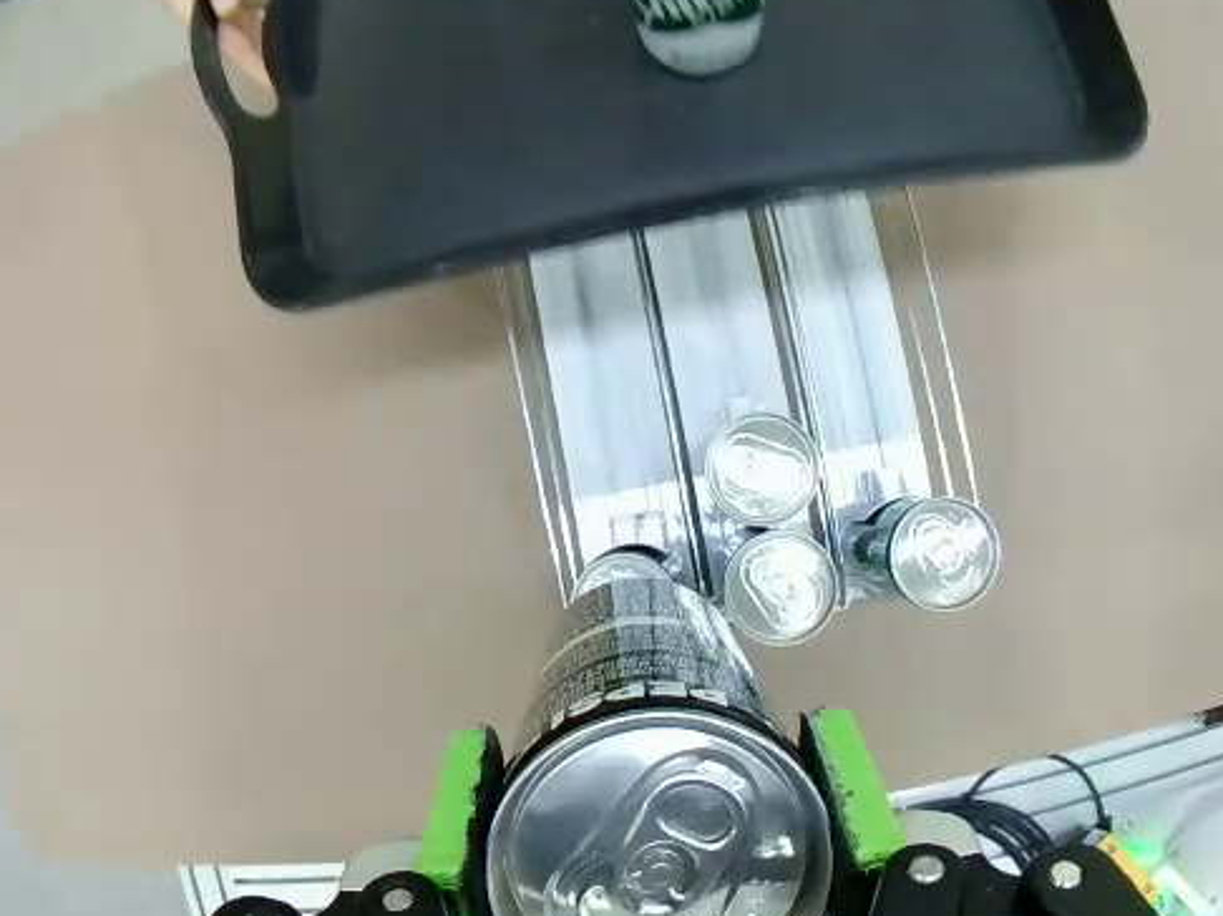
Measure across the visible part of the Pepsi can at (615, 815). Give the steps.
Real span ≈ 4.9 cm
Opposite edges: (486, 886), (776, 729)
Span in the image = √((776 - 486)² + (886 - 729)²) = 330 px
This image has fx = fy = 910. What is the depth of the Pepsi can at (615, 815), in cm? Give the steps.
Depth = focal length · real span / span in the image = 910 · 4.9 / 330 = 13.5 cm
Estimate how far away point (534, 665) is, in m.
0.557
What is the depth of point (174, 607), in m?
0.589
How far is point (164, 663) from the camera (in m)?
0.591
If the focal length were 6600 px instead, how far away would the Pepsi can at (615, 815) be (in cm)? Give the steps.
Depth = focal length · real span / span in the image = 6600 · 4.9 / 330 = 98.0 cm
